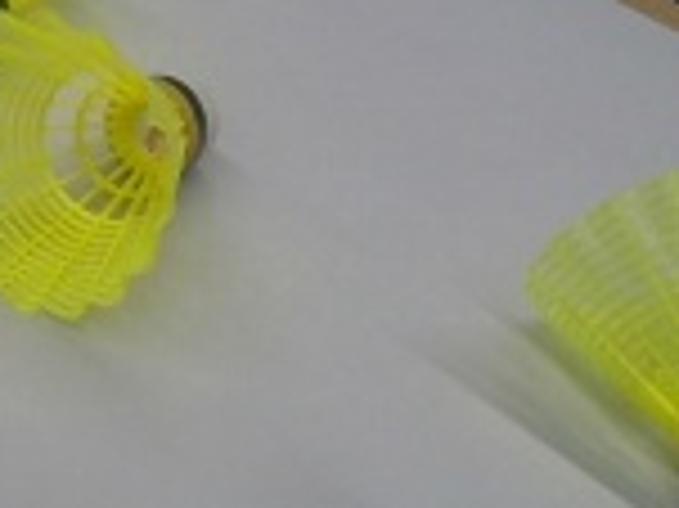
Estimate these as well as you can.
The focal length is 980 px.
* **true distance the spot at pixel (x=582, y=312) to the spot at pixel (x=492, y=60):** 7 in
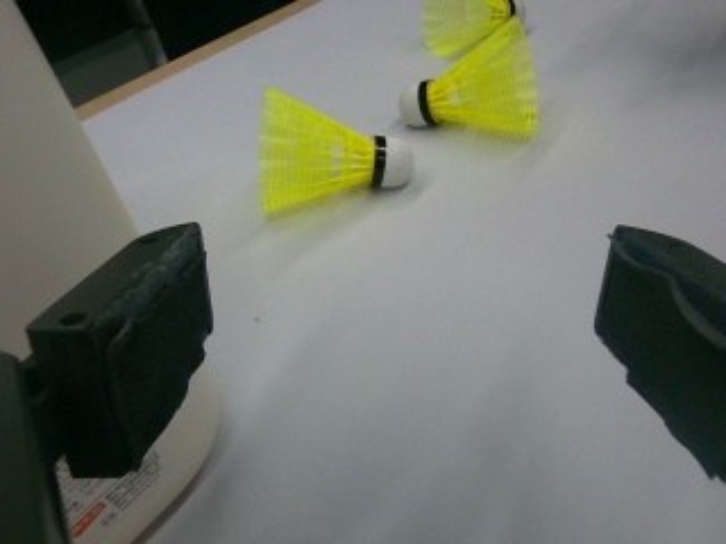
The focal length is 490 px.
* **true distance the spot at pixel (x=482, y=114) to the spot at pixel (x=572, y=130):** 2 in
